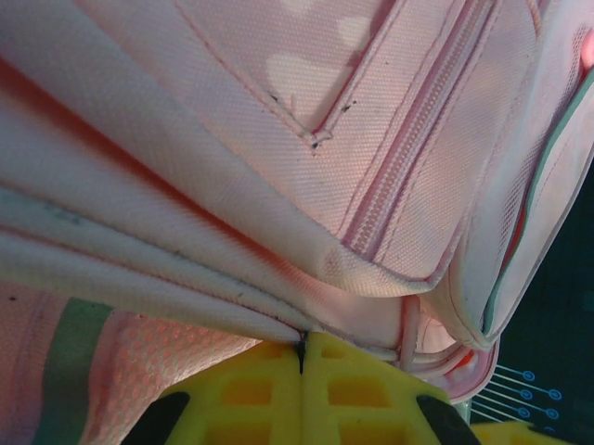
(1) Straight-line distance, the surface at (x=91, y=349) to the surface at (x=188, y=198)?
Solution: 41 mm
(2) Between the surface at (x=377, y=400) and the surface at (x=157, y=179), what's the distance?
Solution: 58 mm
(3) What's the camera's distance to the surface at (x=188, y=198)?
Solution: 71 mm
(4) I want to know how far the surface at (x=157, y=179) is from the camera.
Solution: 67 mm
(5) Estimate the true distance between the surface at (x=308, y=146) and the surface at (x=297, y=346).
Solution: 45 mm
